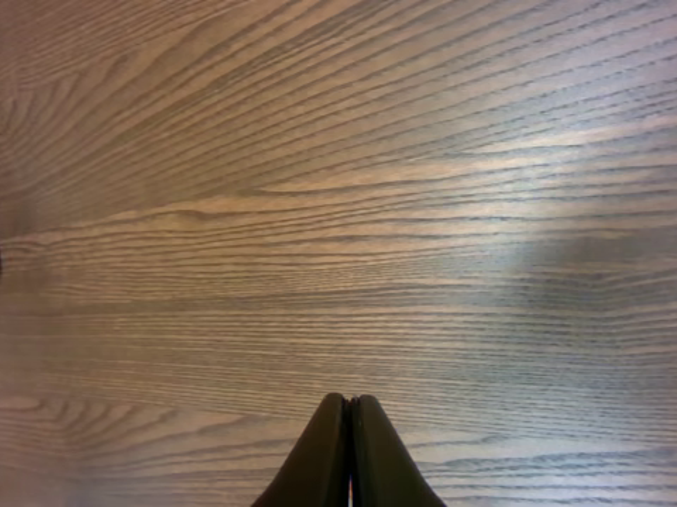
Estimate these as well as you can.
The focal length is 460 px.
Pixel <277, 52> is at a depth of 293 mm.
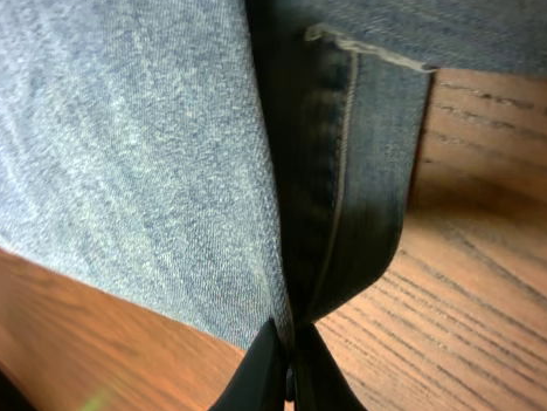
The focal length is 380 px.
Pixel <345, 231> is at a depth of 116 mm.
